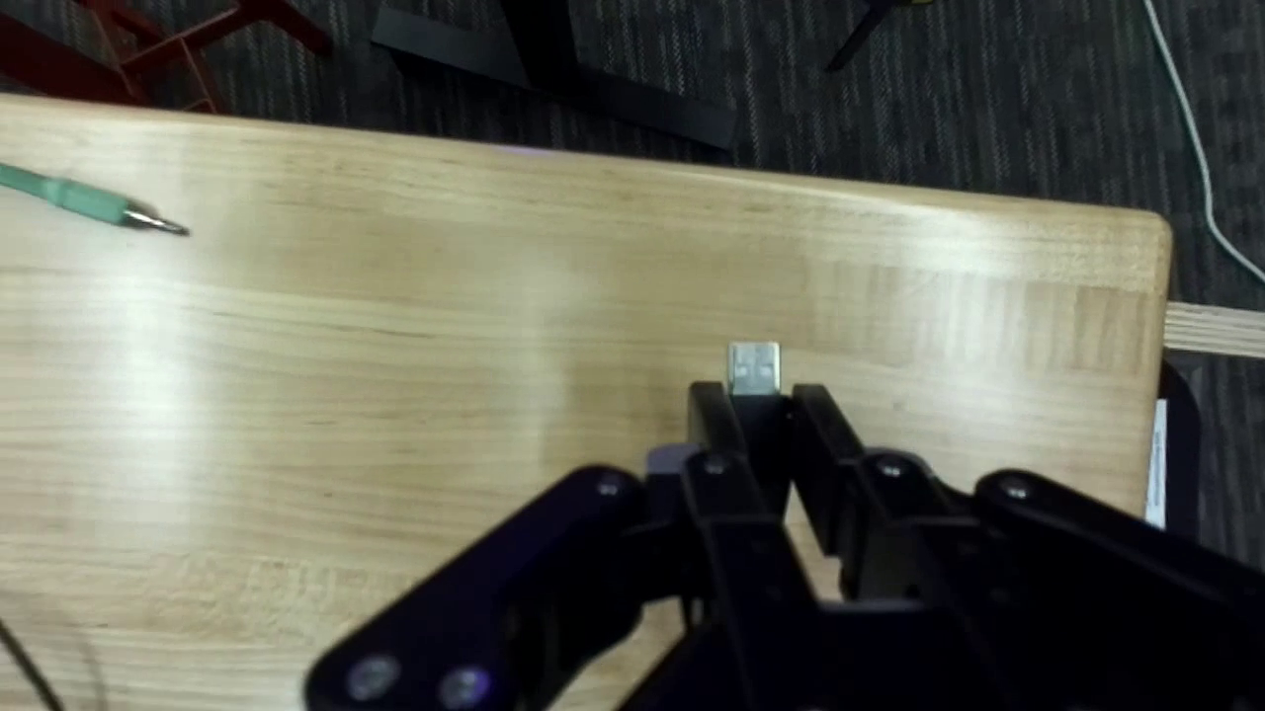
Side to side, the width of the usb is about 1.2 cm.
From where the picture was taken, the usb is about 16.9 cm away.
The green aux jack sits 20.8 cm from the camera.
